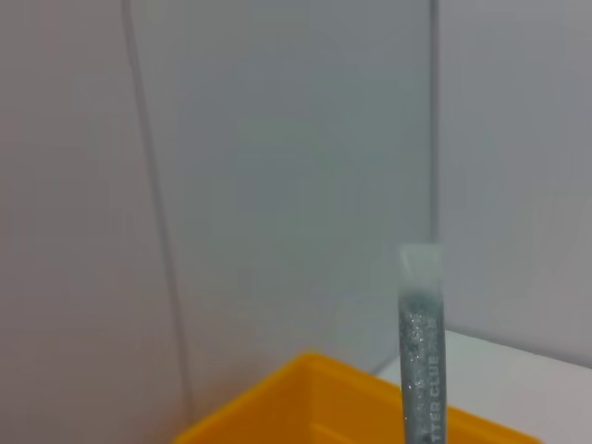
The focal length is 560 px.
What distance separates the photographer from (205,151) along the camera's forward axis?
410 mm

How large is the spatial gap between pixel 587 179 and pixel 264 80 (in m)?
0.364

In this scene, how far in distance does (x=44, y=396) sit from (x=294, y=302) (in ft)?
0.756

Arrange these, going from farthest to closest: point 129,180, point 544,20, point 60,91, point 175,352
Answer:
point 544,20 > point 175,352 > point 129,180 > point 60,91

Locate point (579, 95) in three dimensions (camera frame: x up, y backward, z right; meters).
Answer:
(0.129, -0.570, 0.290)

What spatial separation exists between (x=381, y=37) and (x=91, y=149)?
0.333 m

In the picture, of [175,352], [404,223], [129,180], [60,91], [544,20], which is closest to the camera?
[60,91]

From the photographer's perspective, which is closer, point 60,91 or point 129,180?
point 60,91

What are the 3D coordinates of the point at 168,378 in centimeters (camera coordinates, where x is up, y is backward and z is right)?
(-11.3, -41.3, -8.8)

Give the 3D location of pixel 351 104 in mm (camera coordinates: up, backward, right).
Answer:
(115, -538, 59)

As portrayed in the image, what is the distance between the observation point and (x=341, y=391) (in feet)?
1.419

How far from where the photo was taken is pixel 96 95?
13.41 inches

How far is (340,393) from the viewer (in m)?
0.434

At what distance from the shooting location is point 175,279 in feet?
1.327

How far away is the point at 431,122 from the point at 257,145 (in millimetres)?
292

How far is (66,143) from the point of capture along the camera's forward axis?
0.330 m

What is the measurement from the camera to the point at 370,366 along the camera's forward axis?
2.078 ft

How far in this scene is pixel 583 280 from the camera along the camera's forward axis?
24.40 inches

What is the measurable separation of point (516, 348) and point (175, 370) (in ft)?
1.475

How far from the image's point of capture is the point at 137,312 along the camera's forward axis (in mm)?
384

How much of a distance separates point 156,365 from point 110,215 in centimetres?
11.7

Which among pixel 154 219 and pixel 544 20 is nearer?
pixel 154 219

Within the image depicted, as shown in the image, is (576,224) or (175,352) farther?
(576,224)
